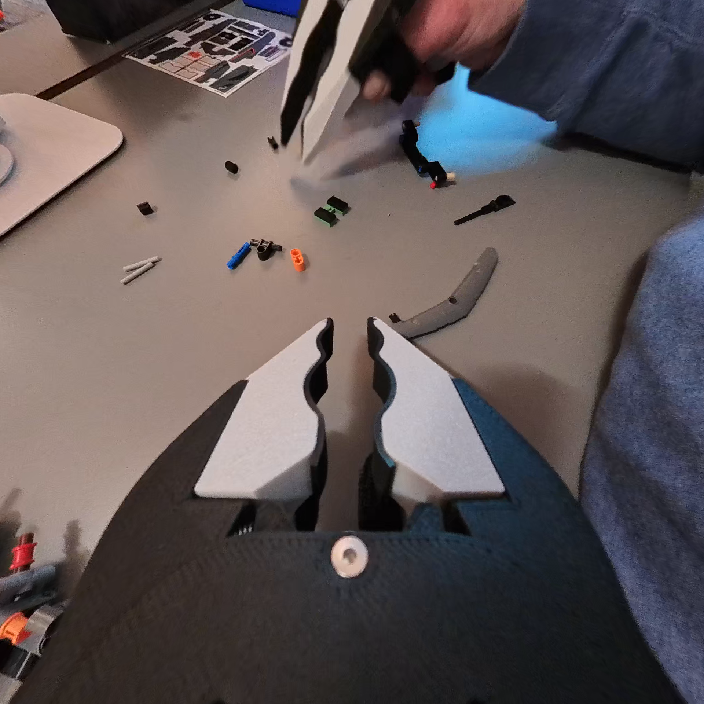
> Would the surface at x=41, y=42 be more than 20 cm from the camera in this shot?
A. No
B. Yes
B
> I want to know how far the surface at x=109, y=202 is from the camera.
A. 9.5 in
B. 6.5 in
A
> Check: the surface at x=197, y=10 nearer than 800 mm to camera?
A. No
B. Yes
B
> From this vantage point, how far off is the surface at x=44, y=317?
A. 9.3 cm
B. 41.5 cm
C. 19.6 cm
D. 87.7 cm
C
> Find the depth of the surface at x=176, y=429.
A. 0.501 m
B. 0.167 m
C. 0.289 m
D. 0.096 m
B
